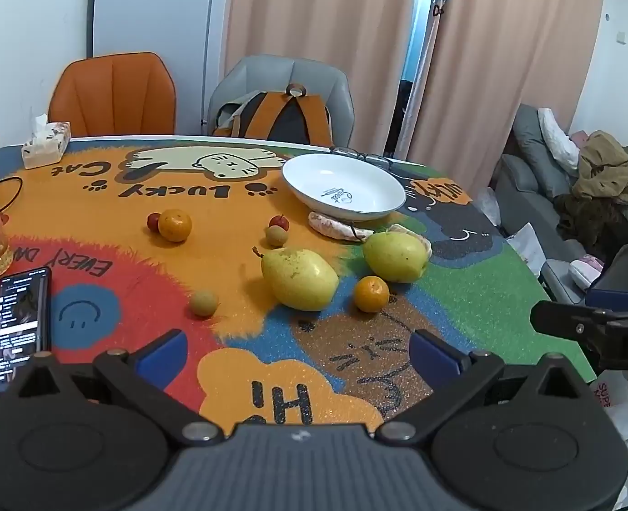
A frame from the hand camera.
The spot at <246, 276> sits 0.381m from the camera.
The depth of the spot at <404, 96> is 1.799m.
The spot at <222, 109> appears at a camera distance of 0.964m.
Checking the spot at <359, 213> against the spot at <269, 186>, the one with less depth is the spot at <359, 213>.
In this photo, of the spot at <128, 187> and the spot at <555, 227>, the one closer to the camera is the spot at <128, 187>.
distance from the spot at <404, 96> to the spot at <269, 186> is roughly 1.610m
